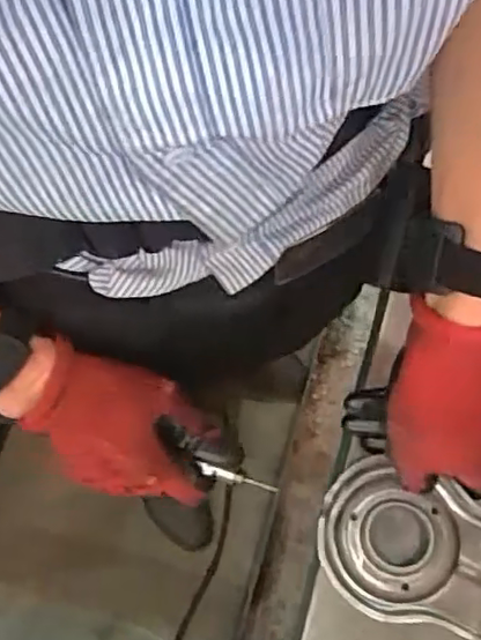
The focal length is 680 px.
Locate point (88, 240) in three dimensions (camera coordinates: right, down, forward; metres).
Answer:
(-0.077, -0.040, 0.341)

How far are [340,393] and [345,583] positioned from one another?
0.68m

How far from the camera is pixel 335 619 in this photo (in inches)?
17.12

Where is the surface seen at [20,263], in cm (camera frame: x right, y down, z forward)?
(-11.7, -3.0, 35.7)

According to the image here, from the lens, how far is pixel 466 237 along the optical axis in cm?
33.5

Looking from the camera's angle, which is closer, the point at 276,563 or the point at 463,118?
the point at 463,118

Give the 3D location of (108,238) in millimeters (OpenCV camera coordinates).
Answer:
(-67, -41, 342)

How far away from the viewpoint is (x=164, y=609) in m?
1.12

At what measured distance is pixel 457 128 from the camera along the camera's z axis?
12.73 inches

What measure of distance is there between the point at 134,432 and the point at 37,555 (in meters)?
0.87

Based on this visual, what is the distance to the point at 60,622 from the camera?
1.10 m

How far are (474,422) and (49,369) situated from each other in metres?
0.24

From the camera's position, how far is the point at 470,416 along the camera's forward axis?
36.4cm

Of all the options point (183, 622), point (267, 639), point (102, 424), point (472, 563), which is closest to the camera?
point (102, 424)

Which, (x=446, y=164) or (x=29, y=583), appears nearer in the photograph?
(x=446, y=164)

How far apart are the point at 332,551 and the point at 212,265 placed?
217mm

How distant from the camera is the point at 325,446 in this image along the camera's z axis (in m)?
1.06

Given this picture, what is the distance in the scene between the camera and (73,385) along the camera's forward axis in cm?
39.5

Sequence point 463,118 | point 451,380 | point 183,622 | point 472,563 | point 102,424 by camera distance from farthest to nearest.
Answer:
point 183,622
point 472,563
point 102,424
point 451,380
point 463,118

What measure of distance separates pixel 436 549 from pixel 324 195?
24.2cm

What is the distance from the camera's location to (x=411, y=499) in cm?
45.3

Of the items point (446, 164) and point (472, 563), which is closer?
point (446, 164)

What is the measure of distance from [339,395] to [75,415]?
29.83 inches
